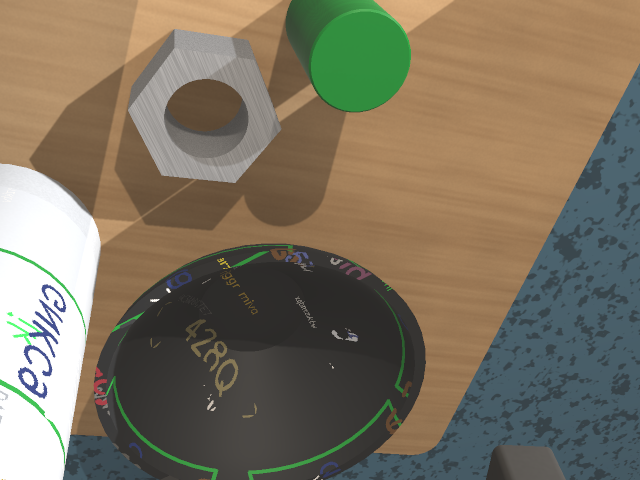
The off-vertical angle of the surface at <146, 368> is 38°.
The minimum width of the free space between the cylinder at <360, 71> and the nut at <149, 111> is 11 mm.
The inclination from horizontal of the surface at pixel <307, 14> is 90°.
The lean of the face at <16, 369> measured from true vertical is 0°.
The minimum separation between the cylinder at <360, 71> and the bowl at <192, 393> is 43 mm.
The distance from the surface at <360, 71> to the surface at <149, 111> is 61 mm.
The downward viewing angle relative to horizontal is 56°.
